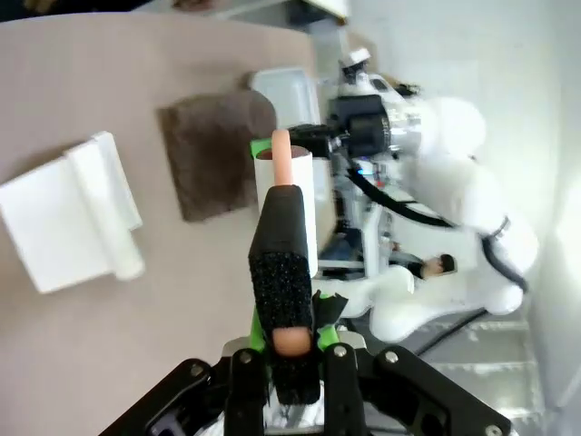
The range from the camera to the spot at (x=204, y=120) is 14.9 in.
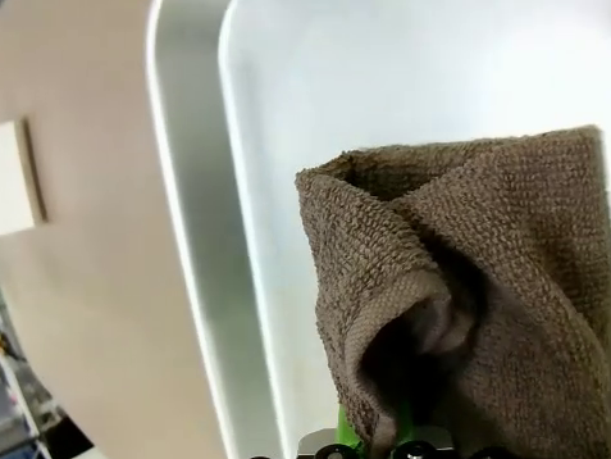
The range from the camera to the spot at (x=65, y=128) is 12.0 in.
